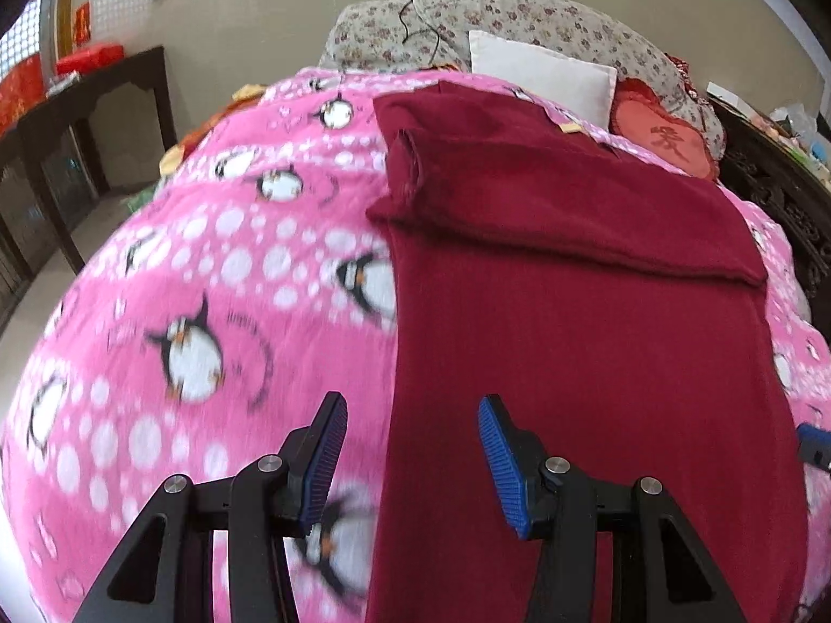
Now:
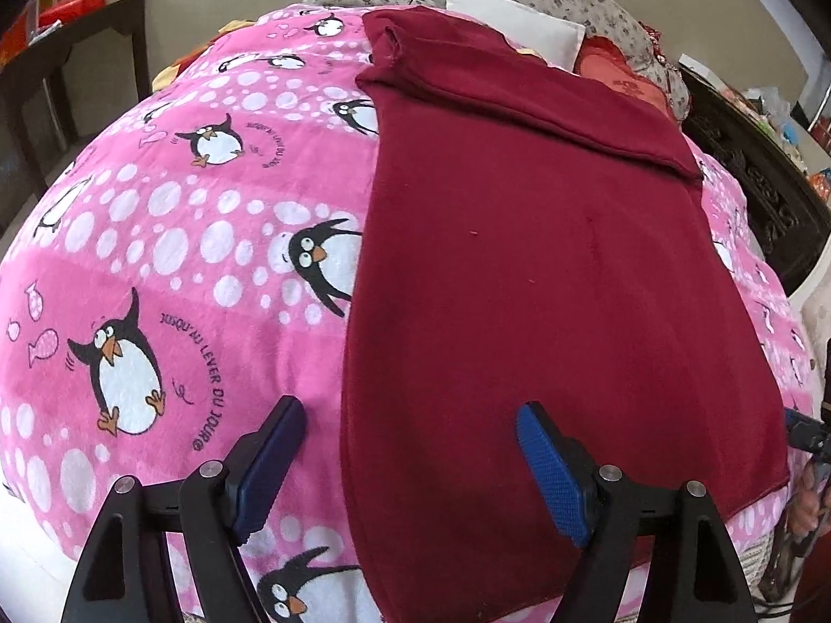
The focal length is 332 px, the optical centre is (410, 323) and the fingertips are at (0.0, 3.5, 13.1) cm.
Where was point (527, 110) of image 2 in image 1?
[583, 239]
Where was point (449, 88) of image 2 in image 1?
[484, 224]
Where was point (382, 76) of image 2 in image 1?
[399, 214]
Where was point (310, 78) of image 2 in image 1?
[308, 215]
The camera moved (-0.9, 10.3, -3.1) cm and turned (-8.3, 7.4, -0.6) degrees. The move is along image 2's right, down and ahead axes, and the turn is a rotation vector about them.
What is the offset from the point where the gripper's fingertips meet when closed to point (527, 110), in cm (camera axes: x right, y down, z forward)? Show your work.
In image 1: (583, 239)
Lens distortion: too large to triangulate
Depth by eye ~ 23.8 cm
Right of the camera ~ 10.4 cm
Down from the camera ~ -18.9 cm
From the fingertips = (right, down, depth) - fingertips = (10.4, -18.9, 23.8) - (0.0, 3.5, 13.1) = (10.4, -22.4, 10.7) cm
Between the fingers? no
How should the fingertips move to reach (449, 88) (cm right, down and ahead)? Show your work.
In image 1: (484, 224)
Lens distortion: too large to triangulate
Depth by eye ~ 22.1 cm
Right of the camera ~ 3.2 cm
Down from the camera ~ -19.2 cm
From the fingertips = (right, down, depth) - fingertips = (3.2, -19.2, 22.1) - (0.0, 3.5, 13.1) = (3.2, -22.7, 9.0) cm
Between the fingers? no
